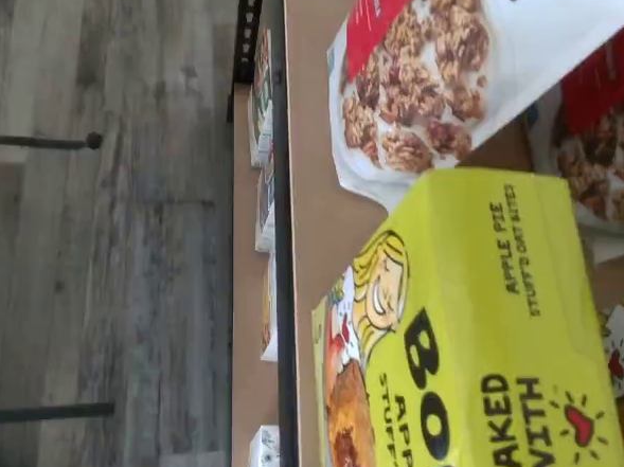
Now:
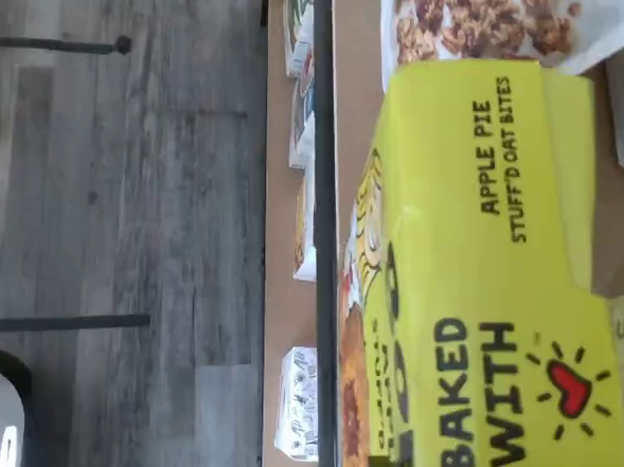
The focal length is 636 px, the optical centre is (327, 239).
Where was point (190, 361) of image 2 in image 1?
[155, 450]
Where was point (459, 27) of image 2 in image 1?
[392, 101]
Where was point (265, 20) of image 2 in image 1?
[231, 117]
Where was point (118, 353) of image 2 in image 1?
[81, 444]
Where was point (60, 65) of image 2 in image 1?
[32, 160]
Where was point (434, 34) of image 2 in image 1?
[373, 109]
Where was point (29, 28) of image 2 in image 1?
[2, 126]
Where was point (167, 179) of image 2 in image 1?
[135, 266]
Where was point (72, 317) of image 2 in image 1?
[35, 407]
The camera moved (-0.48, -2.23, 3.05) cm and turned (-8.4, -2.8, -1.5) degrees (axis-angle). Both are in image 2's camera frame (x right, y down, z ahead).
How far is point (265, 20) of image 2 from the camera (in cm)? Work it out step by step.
In image 1: (231, 117)
Lens distortion: small
With the camera's turn undone = (231, 117) rotated by (8.4, 2.8, 1.5) degrees = (264, 16)
Disparity in y = 16 - 20 = -4 px, too small to triangulate
Depth ~ 112.0 cm
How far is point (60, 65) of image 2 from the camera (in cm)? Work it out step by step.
In image 1: (32, 160)
Lens distortion: small
With the camera's turn undone = (32, 160) rotated by (8.4, 2.8, 1.5) degrees = (64, 58)
Disparity in y = 58 - 65 = -7 px, too small to triangulate
Depth ~ 107.8 cm
